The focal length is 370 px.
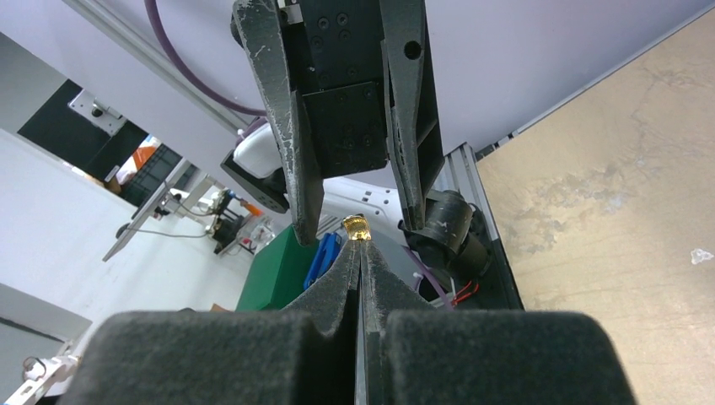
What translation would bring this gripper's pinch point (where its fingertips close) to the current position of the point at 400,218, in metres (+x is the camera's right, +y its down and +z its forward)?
(0.047, -0.003, 0.313)

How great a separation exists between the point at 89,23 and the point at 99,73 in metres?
0.17

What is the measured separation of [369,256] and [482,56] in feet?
1.98

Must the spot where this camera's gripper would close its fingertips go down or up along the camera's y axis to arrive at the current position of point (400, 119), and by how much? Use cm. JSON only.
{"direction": "up", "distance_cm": 5.3}

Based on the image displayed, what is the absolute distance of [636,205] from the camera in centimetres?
42.4

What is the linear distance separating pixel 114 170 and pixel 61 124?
161 millimetres

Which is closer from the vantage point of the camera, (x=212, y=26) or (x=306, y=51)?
(x=306, y=51)

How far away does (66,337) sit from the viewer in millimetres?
2146

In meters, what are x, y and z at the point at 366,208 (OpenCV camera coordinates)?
(0.003, 0.000, 0.483)

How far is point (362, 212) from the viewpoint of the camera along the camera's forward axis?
487 millimetres

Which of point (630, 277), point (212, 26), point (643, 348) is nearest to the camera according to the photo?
point (643, 348)

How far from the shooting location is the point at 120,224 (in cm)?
246.9

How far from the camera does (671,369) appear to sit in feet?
1.04

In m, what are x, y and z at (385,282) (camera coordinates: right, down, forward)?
(0.006, 0.019, 0.097)

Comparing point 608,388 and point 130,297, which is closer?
point 608,388

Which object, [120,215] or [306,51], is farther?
[120,215]

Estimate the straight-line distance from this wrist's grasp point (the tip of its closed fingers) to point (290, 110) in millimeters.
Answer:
68

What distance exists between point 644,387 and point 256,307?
635mm

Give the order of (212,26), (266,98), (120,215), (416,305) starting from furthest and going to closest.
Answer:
(120,215) → (212,26) → (266,98) → (416,305)

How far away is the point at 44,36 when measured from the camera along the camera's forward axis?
0.76 m

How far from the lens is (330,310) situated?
77 mm

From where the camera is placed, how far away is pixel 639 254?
0.39 metres

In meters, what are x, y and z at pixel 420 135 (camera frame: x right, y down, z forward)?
(0.027, -0.036, 0.179)

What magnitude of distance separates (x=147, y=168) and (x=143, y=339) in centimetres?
326.9

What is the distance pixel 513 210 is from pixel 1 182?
2.83 meters

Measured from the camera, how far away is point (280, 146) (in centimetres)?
15.9

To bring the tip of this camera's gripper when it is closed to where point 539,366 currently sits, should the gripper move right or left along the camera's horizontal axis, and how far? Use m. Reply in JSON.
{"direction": "right", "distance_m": 0.016}
